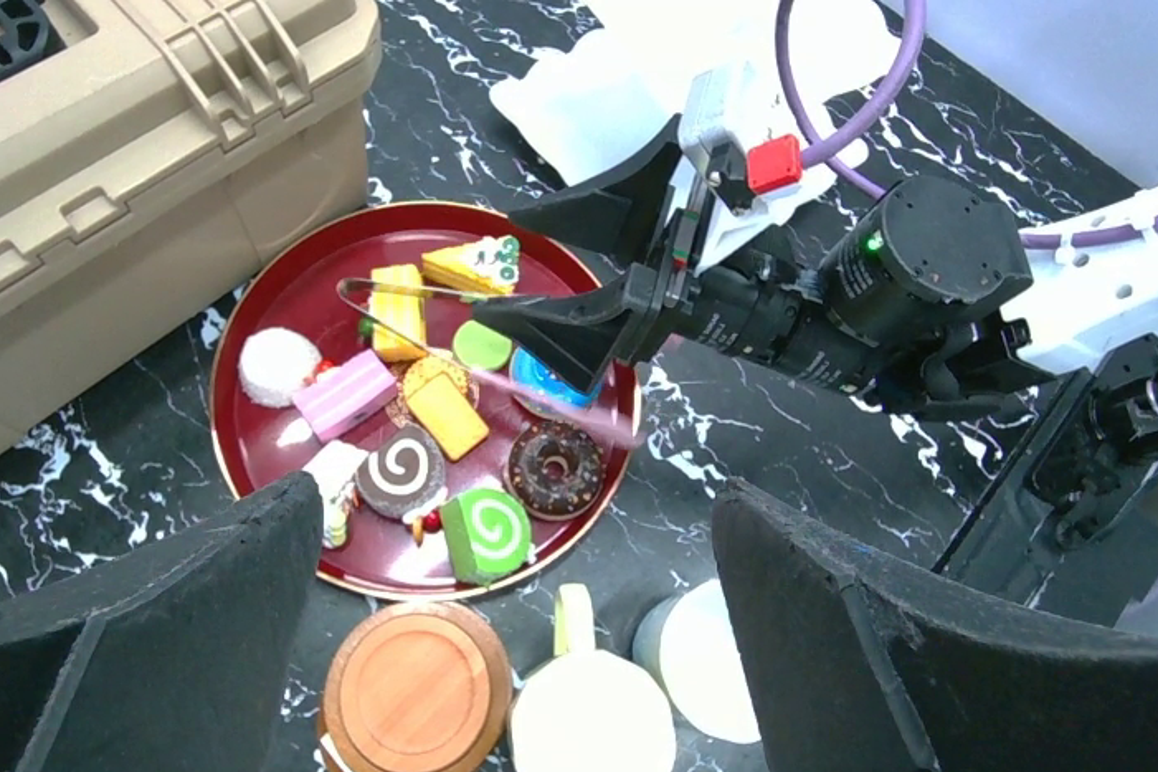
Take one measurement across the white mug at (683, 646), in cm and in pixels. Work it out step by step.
Actual span ≈ 7.4 cm
Endpoints: (671, 598), (707, 735)
Span in the image = √((707 − 671)² + (735 − 598)²) = 142 px
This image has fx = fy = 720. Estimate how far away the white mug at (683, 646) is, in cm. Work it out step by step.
Depth = focal length × actual span ÷ span in the image = 720 × 7.4 ÷ 142 = 37.5 cm
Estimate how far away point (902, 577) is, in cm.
9.2
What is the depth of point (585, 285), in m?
0.552
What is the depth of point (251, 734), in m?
0.114
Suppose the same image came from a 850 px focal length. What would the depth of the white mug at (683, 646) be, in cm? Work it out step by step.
Depth = focal length × actual span ÷ span in the image = 850 × 7.4 ÷ 142 = 44.3 cm
